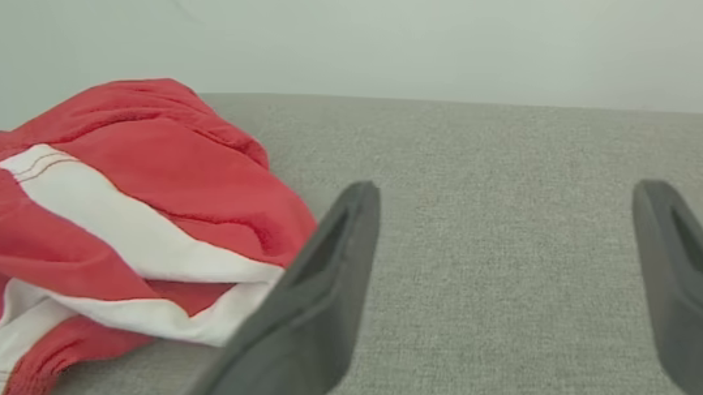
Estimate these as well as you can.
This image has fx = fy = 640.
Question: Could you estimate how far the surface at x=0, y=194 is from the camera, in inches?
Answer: 11.2 inches

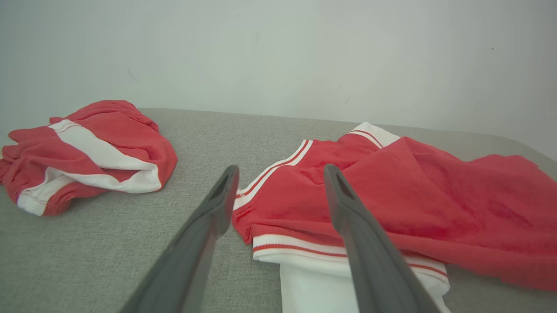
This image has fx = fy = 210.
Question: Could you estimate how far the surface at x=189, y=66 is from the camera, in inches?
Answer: 20.7 inches

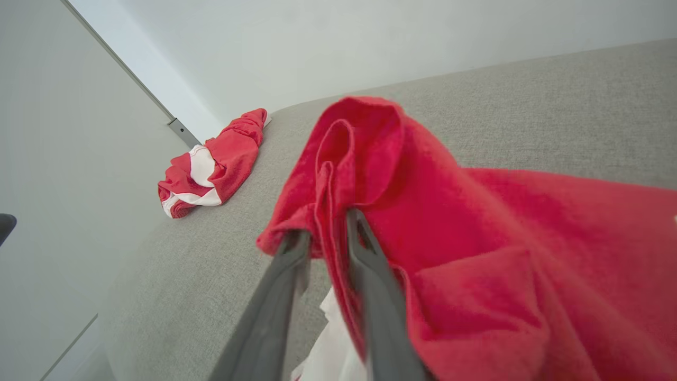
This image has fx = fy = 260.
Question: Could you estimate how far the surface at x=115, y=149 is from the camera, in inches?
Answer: 42.1 inches

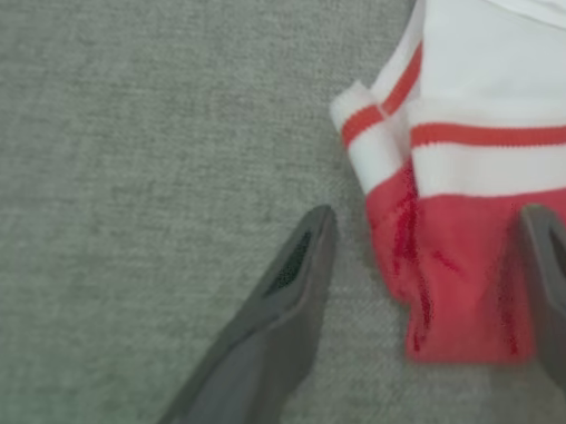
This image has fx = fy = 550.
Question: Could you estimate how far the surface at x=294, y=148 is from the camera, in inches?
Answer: 4.4 inches

